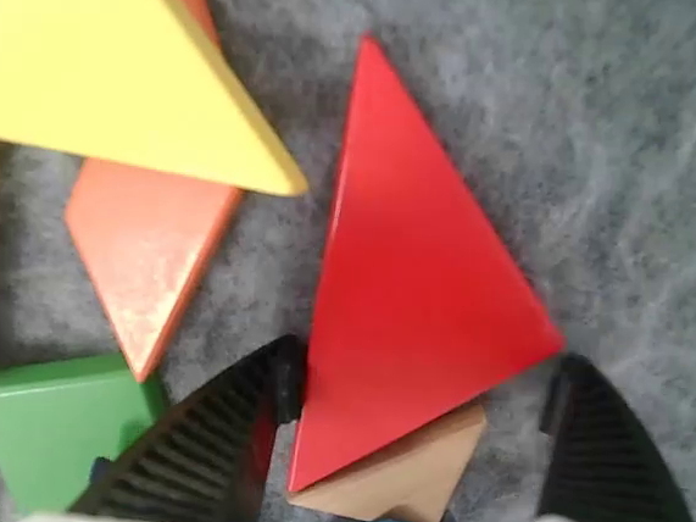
The distance between the lens and the red triangle at (419,279) is 103 mm.
The estimated distance from the point at (649,256) to the point at (140,437) is 97 mm.
The distance from the camera to the point at (649,256) is 108 mm.
Seen from the camera, the point at (675,504) lies at a depth of 81 mm.
The scene depth at the point at (274,143) is 83 mm.
From the lens, the point at (530,198) is about 104 mm away.
The photo places the point at (196,101) at a depth of 79 mm.
In camera coordinates, the point at (140,437) has a depth of 88 mm.
